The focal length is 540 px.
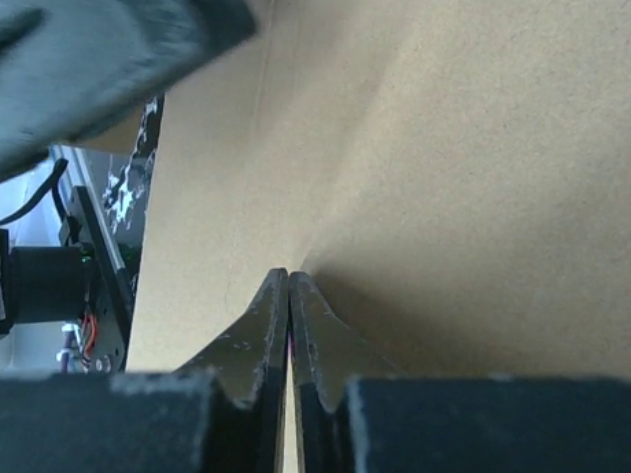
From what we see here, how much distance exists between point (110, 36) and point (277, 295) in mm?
68

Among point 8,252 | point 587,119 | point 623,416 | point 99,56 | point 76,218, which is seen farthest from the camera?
point 76,218

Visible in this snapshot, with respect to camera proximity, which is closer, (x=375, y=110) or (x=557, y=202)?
(x=557, y=202)

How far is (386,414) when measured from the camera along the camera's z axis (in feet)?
0.108

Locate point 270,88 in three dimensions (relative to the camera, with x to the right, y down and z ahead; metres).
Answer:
(-0.013, -0.045, 0.159)

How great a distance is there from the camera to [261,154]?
162 millimetres

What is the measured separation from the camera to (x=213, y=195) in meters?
0.182

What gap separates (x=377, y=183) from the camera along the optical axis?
126 mm

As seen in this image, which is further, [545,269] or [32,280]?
[32,280]

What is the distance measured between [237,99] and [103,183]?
330 millimetres

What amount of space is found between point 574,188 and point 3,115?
124 mm

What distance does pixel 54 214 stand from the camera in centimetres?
52.7

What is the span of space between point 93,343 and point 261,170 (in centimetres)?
31.6

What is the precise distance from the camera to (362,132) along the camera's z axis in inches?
5.11

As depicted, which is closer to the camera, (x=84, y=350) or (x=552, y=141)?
(x=552, y=141)

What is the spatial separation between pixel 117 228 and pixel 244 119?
0.978ft

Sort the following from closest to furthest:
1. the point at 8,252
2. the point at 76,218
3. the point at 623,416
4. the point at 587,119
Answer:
the point at 623,416 → the point at 587,119 → the point at 8,252 → the point at 76,218

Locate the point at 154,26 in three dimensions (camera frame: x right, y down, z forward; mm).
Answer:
(-35, -46, 113)

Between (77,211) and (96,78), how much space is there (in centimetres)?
40.0

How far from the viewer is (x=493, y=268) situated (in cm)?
10.2

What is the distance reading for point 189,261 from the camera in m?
0.192

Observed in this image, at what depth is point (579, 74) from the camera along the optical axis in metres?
0.091

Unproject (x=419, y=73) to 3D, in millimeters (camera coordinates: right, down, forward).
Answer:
(23, -36, 117)
